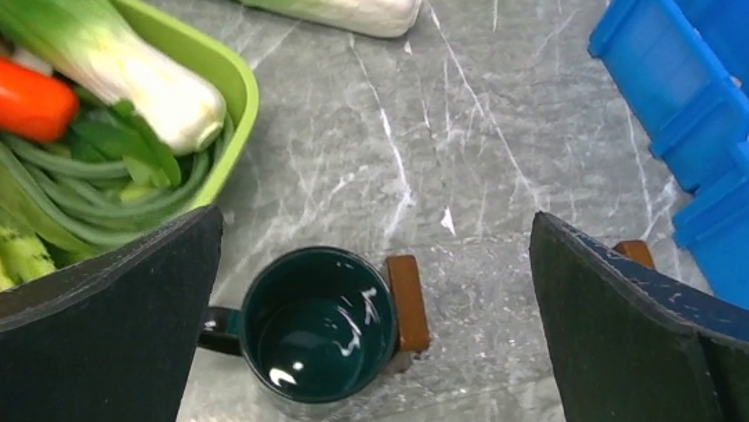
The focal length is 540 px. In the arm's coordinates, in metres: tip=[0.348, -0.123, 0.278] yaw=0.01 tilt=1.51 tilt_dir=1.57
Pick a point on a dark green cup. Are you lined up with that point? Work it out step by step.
Dark green cup: at (318, 328)
Going straight down, the gripper lands at: (304, 408)
Offset right in the image ≈ 0.004 m
Offset up in the image ≈ 0.051 m
Image right, in the arm's axes = (cos(yaw), sin(yaw)) = (cos(0.01), sin(0.01)) = (1.000, 0.010)
Image up, in the arm's axes = (-sin(yaw), cos(yaw)) = (-0.010, 1.000)
Move = offset right · image right + offset up · image up = 0.004 · (1.000, 0.010) + 0.051 · (-0.010, 1.000) = (0.003, 0.051) m
Target = tip + move = (0.348, -0.123) + (0.003, 0.051) = (0.351, -0.072) m
Distance to move = √(0.003² + 0.051²) = 0.051 m
Lined up (within 0.02 m)? 0.051 ≥ 0.02, so no
